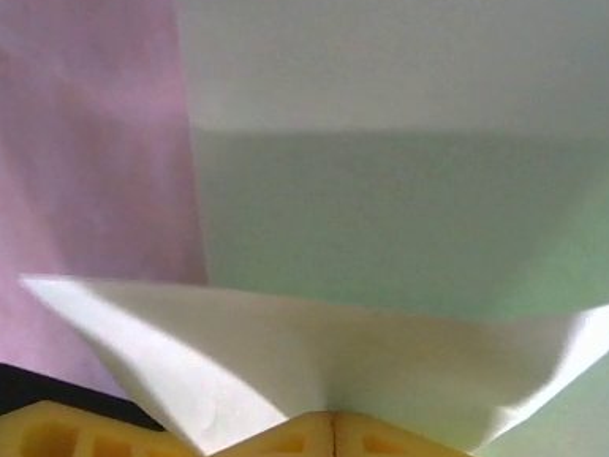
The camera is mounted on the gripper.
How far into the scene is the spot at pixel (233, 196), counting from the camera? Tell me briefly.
The estimated depth of the spot at pixel (233, 196) from the camera is 116 mm.
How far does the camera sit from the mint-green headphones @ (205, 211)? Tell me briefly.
The camera can't see the mint-green headphones from here.
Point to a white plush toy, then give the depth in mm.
I can't find the white plush toy in this picture.
